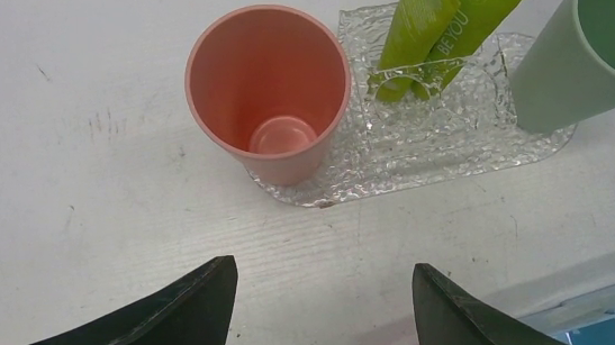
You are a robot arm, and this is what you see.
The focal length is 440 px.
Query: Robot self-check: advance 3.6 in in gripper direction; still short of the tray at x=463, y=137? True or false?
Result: true
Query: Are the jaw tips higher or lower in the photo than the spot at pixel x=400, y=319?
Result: higher
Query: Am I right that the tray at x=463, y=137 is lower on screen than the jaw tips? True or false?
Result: false
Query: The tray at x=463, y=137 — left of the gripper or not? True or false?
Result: false
